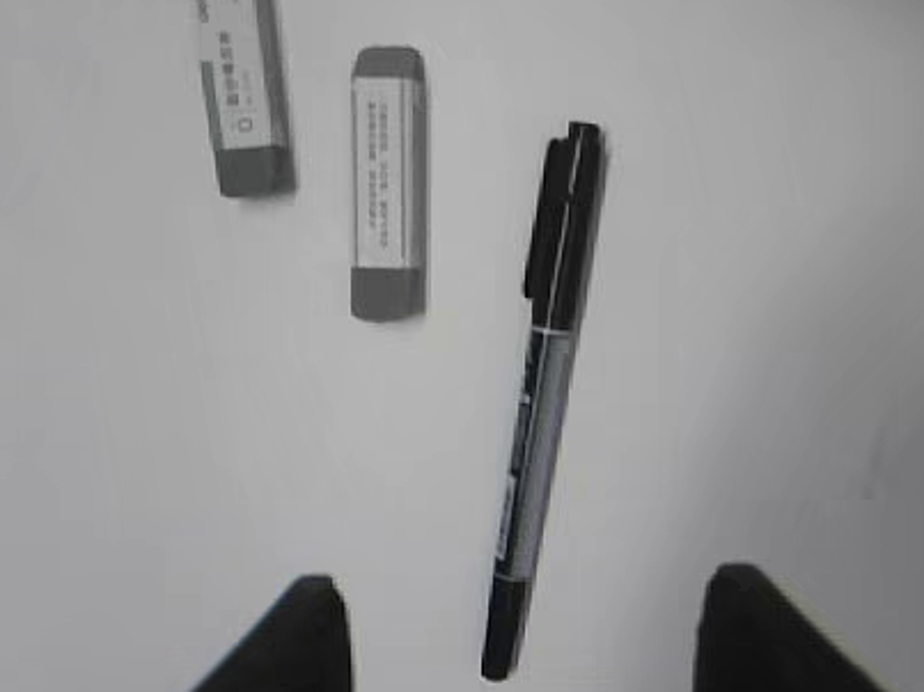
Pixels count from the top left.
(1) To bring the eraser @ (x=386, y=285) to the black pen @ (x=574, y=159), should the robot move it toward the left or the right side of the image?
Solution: right
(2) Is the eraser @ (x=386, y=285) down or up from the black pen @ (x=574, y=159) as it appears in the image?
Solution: down
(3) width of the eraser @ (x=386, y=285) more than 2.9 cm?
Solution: No.
